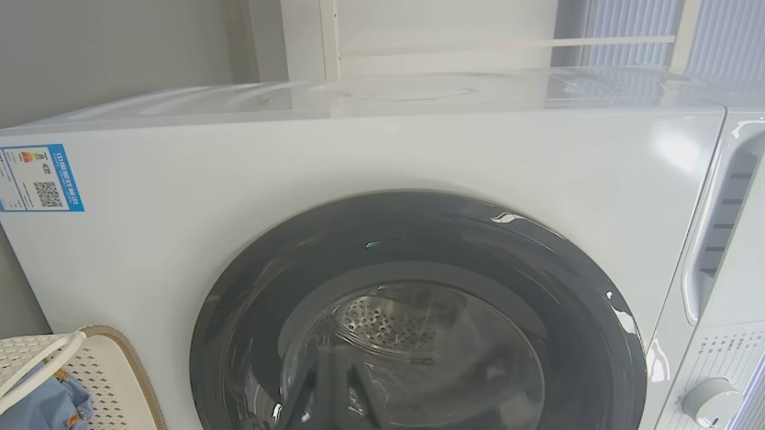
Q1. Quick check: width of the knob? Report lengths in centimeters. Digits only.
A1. 5.2

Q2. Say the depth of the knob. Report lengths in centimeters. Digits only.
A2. 45.7

